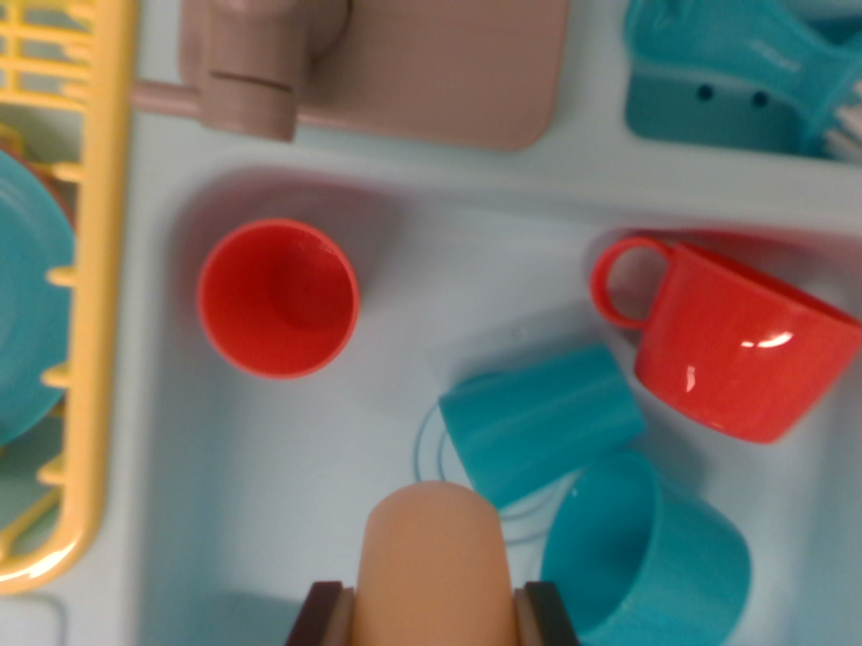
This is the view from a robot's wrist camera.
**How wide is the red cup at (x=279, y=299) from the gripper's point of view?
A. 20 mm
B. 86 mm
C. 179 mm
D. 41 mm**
D. 41 mm

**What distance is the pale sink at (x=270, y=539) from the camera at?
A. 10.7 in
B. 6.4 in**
A. 10.7 in

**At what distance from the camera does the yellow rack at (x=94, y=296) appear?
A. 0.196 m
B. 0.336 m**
A. 0.196 m

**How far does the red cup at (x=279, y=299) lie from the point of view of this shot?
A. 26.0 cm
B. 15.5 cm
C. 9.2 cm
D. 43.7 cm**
A. 26.0 cm

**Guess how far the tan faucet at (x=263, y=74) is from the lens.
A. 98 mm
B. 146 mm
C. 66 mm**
B. 146 mm

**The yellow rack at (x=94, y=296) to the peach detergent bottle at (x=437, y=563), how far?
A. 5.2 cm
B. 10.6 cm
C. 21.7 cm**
B. 10.6 cm

